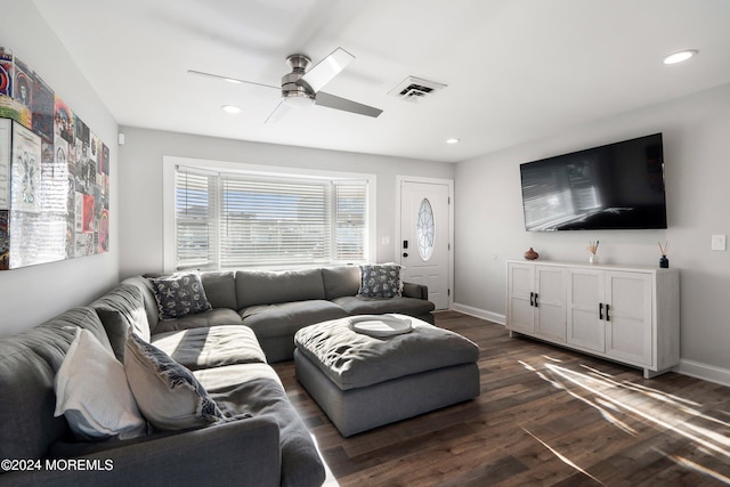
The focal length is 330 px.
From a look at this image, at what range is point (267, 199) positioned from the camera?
176 inches

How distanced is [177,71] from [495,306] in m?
4.65

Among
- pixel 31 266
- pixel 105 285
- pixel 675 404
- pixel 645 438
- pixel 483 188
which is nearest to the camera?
pixel 31 266

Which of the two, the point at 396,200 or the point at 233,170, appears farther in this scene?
the point at 396,200

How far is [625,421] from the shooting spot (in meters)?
2.24

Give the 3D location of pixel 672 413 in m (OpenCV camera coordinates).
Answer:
(2.16, 1.19, 2.34)

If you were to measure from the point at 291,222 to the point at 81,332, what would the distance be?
346 cm

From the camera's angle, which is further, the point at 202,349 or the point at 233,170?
the point at 233,170

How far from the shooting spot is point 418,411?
2270 mm

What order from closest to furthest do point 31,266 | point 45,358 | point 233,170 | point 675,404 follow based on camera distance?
point 45,358 < point 31,266 < point 675,404 < point 233,170

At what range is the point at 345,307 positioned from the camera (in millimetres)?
3781

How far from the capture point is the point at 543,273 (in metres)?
3.81

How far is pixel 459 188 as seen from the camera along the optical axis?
18.2 feet

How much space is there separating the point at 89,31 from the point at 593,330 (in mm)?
4668

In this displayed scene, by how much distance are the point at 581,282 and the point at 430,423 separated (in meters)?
2.33

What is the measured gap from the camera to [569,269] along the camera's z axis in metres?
3.55

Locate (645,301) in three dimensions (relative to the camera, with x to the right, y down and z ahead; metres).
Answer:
(2.48, 0.51, 2.94)

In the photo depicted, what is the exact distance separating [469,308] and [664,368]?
2575 mm

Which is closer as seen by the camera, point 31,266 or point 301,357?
point 31,266

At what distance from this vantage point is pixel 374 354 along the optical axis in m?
2.15

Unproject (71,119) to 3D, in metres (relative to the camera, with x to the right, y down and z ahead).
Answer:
(-1.85, -0.78, 2.09)

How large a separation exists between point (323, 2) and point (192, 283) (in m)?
2.80

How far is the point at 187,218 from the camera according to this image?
3979mm
